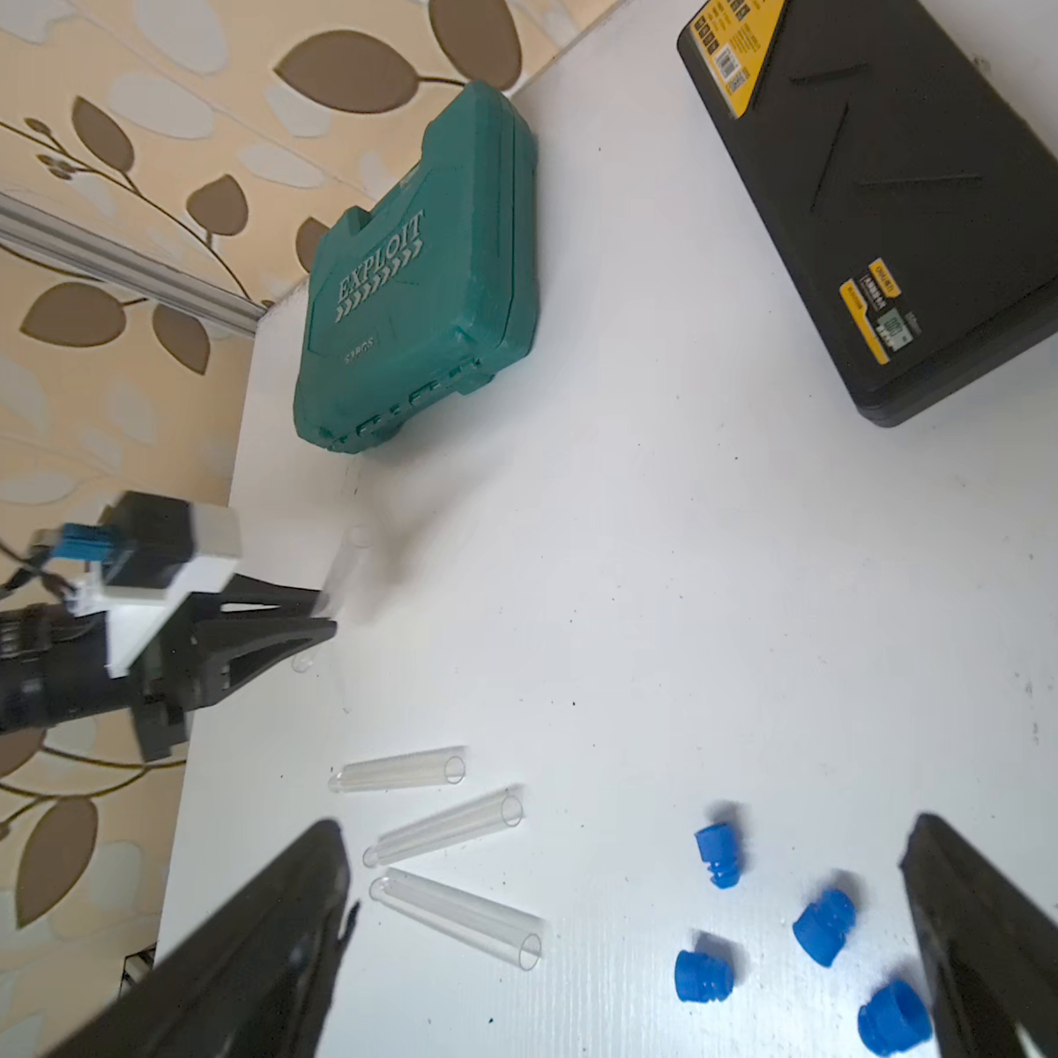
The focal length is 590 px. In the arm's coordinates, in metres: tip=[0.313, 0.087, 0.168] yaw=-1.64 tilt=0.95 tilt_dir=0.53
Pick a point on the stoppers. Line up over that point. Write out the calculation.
Stoppers: at (820, 924)
Spot straight below the gripper: (893, 770)
Error right in the image: about -0.027 m
Error up in the image: about -0.049 m
Image right, in the arm's axes = (cos(yaw), sin(yaw)) = (cos(-1.64), sin(-1.64)) = (-0.069, -0.998)
Image up, in the arm's axes = (-sin(yaw), cos(yaw)) = (0.998, -0.069)
Move = error right * image right + error up * image up = -0.027 * (-0.069, -0.998) + (-0.049) * (0.998, -0.069) = (-0.047, 0.030) m
Target = tip + move = (0.313, 0.087) + (-0.047, 0.030) = (0.266, 0.117) m
Distance to move = sqrt((-0.047)^2 + 0.030^2) = 0.056 m
Lined up before the move (within 0.02 m)? 0.056 >= 0.02, so no
